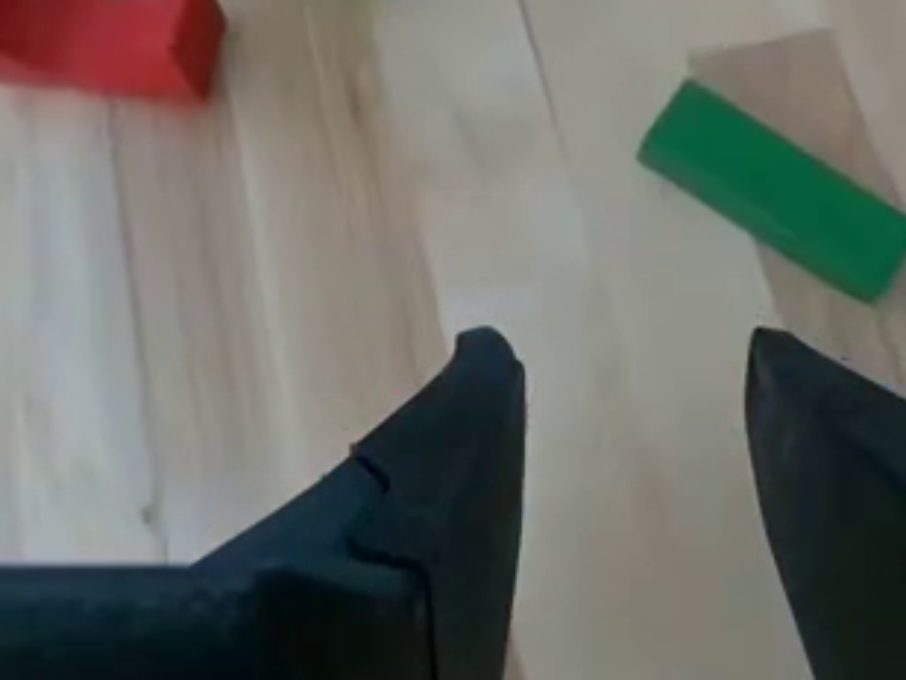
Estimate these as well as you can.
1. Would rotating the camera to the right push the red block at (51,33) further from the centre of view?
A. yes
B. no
A
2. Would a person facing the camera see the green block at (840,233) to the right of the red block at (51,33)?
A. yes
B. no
B
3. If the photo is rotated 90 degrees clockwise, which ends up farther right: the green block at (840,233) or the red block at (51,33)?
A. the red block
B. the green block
A
